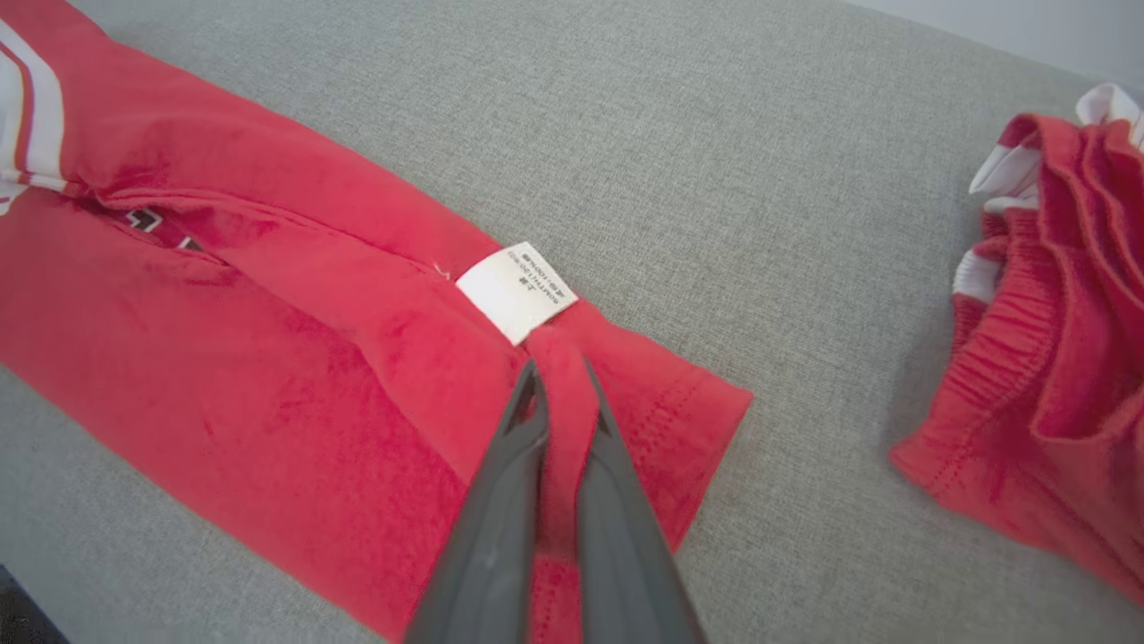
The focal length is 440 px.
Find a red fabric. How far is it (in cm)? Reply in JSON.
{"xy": [283, 365], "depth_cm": 14.9}
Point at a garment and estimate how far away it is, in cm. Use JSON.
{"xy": [1022, 453], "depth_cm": 10.9}
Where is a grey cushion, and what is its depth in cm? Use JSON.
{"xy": [728, 148], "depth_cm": 18.4}
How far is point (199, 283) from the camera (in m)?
0.16
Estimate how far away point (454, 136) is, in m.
0.19
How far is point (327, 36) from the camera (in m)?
0.23
